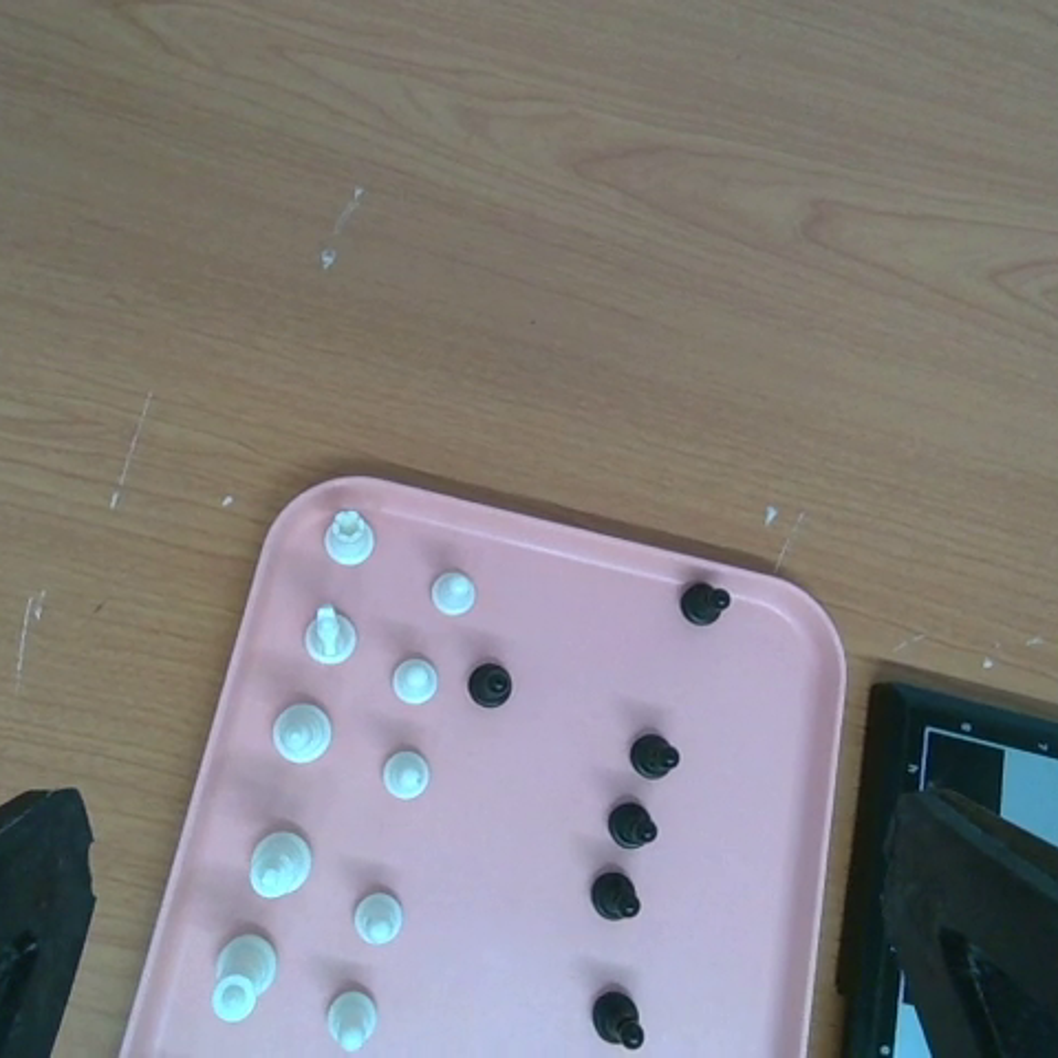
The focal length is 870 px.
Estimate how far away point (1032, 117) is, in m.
0.42
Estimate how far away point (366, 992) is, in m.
0.28
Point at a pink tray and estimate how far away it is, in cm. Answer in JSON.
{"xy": [757, 730], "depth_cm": 32.2}
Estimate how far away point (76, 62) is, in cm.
35.0
